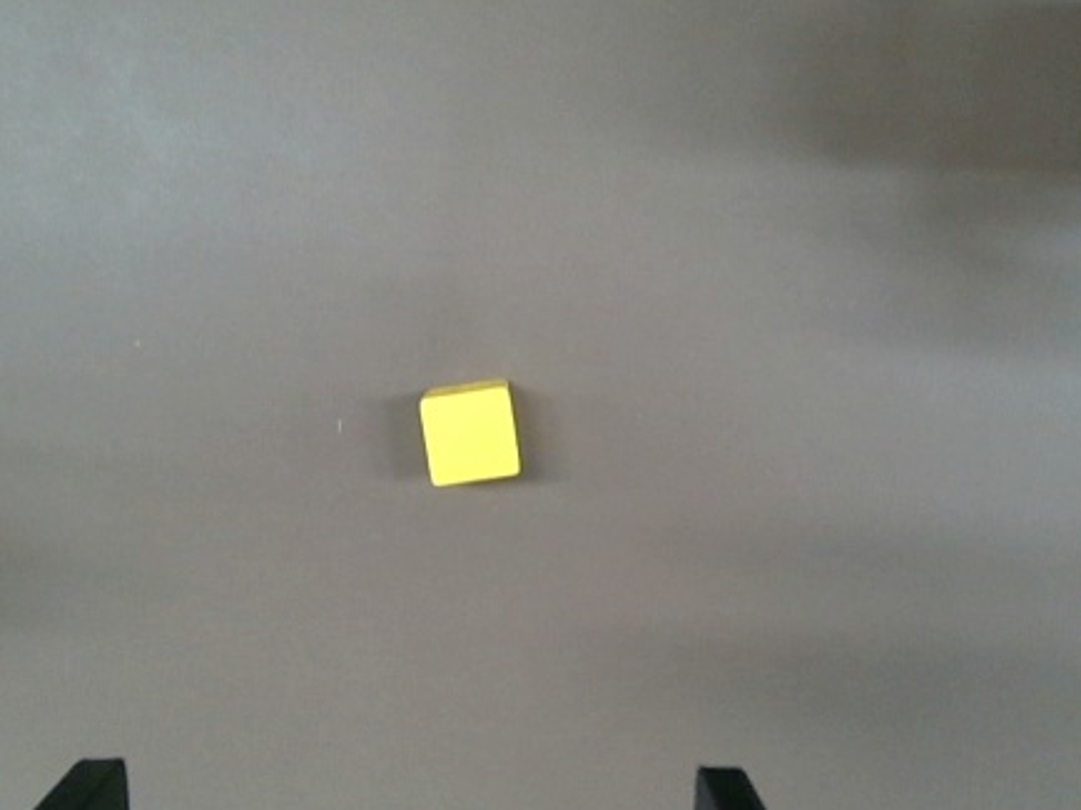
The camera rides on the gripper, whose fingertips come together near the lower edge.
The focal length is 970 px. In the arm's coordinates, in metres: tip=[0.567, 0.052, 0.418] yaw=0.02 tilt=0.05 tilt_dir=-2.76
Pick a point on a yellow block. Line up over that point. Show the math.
Yellow block: pixel (469, 422)
Where the gripper would land: (487, 460)
Error right in the image ≈ -0.009 m
Error up in the image ≈ 0.021 m
Image right, in the arm's axes = (cos(yaw), sin(yaw)) = (cos(0.02), sin(0.02)) = (1.000, 0.020)
Image up, in the arm's axes = (-sin(yaw), cos(yaw)) = (-0.020, 1.000)
Move = error right · image right + error up · image up = -0.009 · (1.000, 0.020) + 0.021 · (-0.020, 1.000) = (-0.009, 0.021) m
New position = tip + move = (0.567, 0.052) + (-0.009, 0.021) = (0.558, 0.073) m
Length of the move = √((-0.009)² + 0.021²) = 0.023 m
Lined up before moving (within 0.02 m)? 0.023 ≥ 0.02, so no
